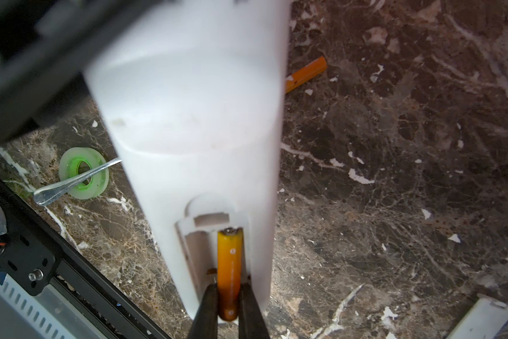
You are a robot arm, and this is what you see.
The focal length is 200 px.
Give the depth of the metal spoon at (75, 182) relative to the camera. Report lengths in centimetres. Reply in plain English.
The distance from the camera to the metal spoon at (75, 182) is 20.1 cm.
What offset, measured in the gripper's frame, separates the fingertips from the remote control at (191, 122)? Report lengths in centimetres. Reply in plain English.
For the jaws to reach the remote control at (191, 122), they need to travel 0.8 cm left, 7.8 cm up and 1.0 cm back.
what sideways move puts the gripper in line with the metal spoon at (75, 182)? Report lengths in centimetres. Reply in plain English.
Measured sideways from the fingers, the position of the metal spoon at (75, 182) is 15.2 cm left.
